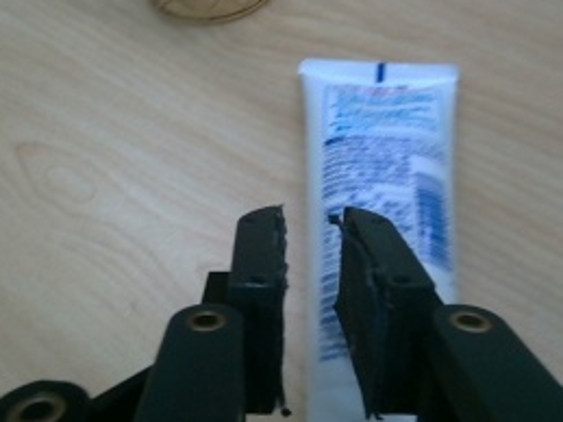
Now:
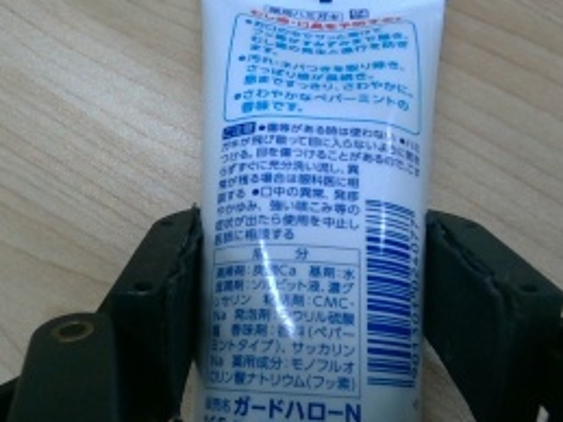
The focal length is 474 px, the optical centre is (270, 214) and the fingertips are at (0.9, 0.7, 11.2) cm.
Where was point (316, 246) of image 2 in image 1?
[385, 193]
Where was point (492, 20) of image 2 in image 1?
[489, 94]
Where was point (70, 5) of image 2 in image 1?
[216, 86]
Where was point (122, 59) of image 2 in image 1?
[248, 116]
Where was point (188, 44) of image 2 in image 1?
[291, 108]
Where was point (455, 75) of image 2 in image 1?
[468, 124]
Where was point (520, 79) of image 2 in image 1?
[511, 127]
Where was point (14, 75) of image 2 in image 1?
[179, 124]
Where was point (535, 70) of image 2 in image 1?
[521, 122]
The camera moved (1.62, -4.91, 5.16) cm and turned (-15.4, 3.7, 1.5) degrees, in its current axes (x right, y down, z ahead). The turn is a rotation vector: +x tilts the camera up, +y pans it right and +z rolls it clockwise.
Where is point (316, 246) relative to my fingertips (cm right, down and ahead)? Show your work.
Same point in image 1: (385, 193)
Lens distortion: small
Without the rotation = (385, 193) rotated by (15.4, -3.7, -1.5) degrees = (355, 59)
Parallax in y = 59 - 246 = -187 px
Pixels from centre = 59 - 214 = -155 px
Depth = (focal length · move down - pixels from centre · move ahead) / parallax = (474 · (-4.91) - (-155) · 5.16) / (-187) = (-2327.34 - (-799.8)) / (-187) = -1527.54 / (-187) = 8.2 cm
Right of the camera = (x - centre x) · depth / focal length = (316 - 270) · 8.2 / 474 = 0.8 cm
Down from the camera = (y - centre y) · depth / focal length = (246 - 214) · 8.2 / 474 = 0.6 cm
From the fingertips = (right, down, depth) - fingertips = (0.8, 0.6, 8.2) - (0.9, 0.7, 11.2) = (-0.1, -0.1, -3.0) cm
Between the fingers? maybe
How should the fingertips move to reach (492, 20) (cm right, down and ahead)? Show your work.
Same point in image 1: (489, 94)
Lens distortion: small
Without the rotation = (489, 94) rotated by (15.4, -3.7, -1.5) degrees = (470, -55)
Parallax in y = -55 - 20 = -75 px
Pixels from centre = -55 - 214 = -269 px
Depth = (focal length · move down - pixels from centre · move ahead) / parallax = (474 · (-4.91) - (-269) · 5.16) / (-75) = (-2327.34 - (-1388.04)) / (-75) = -939.3 / (-75) = 12.5 cm
Right of the camera = (x - centre x) · depth / focal length = (492 - 270) · 12.5 / 474 = 5.9 cm
Down from the camera = (y - centre y) · depth / focal length = (20 - 214) · 12.5 / 474 = -5.1 cm
From the fingertips = (right, down, depth) - fingertips = (5.9, -5.1, 12.5) - (0.9, 0.7, 11.2) = (5.0, -5.8, 1.3) cm
Between the fingers? no
